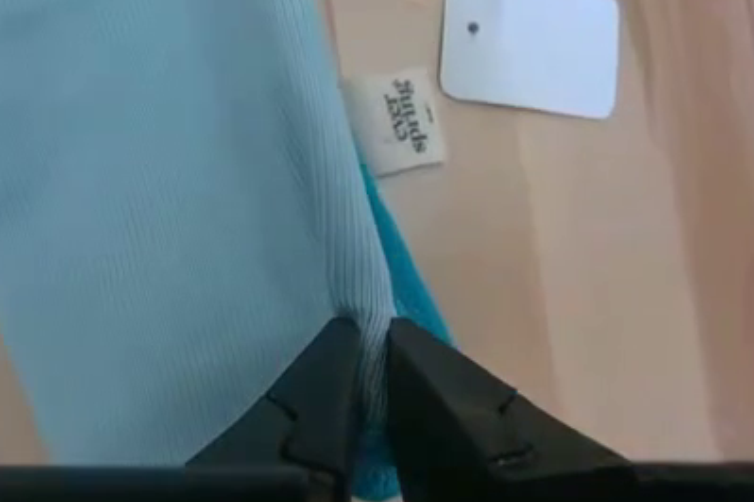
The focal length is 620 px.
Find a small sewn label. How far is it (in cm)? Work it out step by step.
Pixel: (388, 99)
Opposite edges: (385, 77), (405, 169)
Span in pixels = √((405 − 385)² + (169 − 77)²) = 94 px
Real span ≈ 2.3 cm
Depth = focal length × real span ÷ span in pixels = 620 × 2.3 ÷ 94 = 15.2 cm
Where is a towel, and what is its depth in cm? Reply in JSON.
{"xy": [102, 16], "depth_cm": 13.1}
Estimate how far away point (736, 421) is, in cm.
16.5
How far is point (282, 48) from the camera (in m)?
0.12
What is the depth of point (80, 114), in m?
0.13
